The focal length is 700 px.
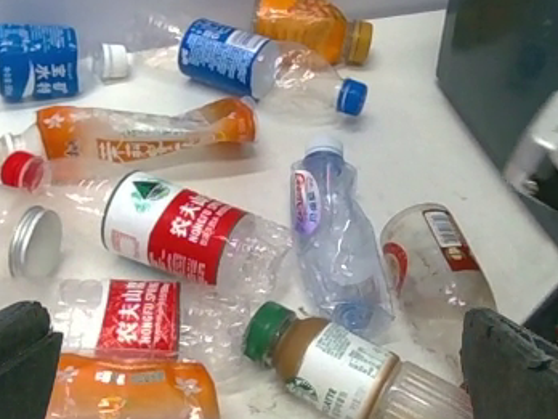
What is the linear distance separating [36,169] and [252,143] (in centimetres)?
18.6

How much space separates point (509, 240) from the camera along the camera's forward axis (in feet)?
1.83

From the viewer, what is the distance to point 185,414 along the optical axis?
1.221ft

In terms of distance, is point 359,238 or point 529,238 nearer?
point 359,238

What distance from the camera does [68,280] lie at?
1.509 feet

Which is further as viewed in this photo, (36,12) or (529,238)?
(36,12)

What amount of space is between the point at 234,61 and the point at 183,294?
0.26m

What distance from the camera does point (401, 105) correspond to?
2.197ft

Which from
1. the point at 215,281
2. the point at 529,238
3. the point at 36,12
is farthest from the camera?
the point at 36,12

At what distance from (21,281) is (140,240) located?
8.2 cm

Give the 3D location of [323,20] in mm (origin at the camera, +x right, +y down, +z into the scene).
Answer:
(42, -178, 665)

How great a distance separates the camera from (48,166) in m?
0.54

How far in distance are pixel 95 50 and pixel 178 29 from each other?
83 millimetres

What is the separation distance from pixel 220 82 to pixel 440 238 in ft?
0.88

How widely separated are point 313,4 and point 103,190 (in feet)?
0.97

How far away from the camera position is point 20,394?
0.415 ft

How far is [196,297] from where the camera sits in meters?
0.44

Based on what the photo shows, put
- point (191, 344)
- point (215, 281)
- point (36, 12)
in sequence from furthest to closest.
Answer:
point (36, 12), point (215, 281), point (191, 344)

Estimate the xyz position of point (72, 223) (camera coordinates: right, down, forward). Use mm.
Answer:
(-151, 11, 508)

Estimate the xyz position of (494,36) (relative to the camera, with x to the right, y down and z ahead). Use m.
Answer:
(0.176, -0.140, 0.570)

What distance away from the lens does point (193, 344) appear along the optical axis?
0.43m

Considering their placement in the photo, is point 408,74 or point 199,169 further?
point 408,74

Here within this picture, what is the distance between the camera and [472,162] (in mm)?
620
